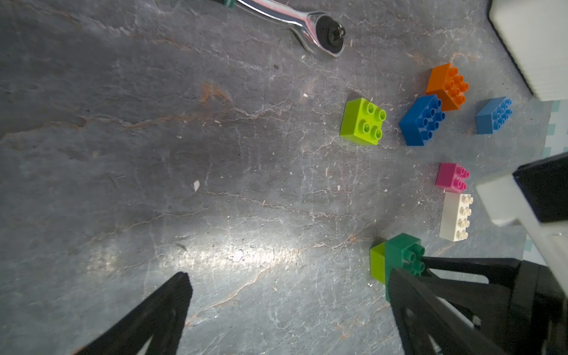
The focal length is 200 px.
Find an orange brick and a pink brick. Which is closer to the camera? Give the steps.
Orange brick: at (447, 85), depth ~ 23.0 cm
Pink brick: at (452, 175), depth ~ 26.1 cm
Depths: 23.0 < 26.1
Closer to the camera: orange brick
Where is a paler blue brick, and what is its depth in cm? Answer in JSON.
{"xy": [493, 115], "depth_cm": 30.1}
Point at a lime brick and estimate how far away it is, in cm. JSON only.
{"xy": [362, 122], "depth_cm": 17.2}
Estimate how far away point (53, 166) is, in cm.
10.1
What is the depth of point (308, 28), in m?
0.14
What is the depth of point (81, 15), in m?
0.10
